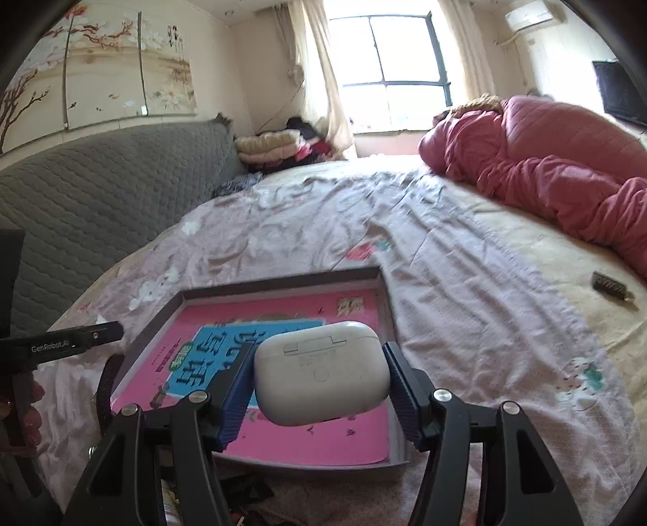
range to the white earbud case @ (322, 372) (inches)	3.7
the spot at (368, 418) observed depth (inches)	6.2
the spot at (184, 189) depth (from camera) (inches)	42.9
